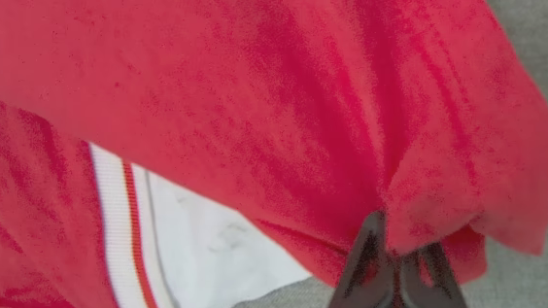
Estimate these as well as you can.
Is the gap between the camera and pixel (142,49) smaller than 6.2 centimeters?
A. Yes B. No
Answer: B.
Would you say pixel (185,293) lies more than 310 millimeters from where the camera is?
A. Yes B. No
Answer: B.
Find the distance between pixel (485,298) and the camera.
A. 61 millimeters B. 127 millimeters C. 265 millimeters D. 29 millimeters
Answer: B.
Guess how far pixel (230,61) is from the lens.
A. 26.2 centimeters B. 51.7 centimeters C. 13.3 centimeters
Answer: C.
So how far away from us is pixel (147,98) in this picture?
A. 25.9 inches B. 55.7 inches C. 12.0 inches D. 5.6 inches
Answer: D.
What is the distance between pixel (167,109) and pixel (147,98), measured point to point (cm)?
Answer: 0.7 centimeters
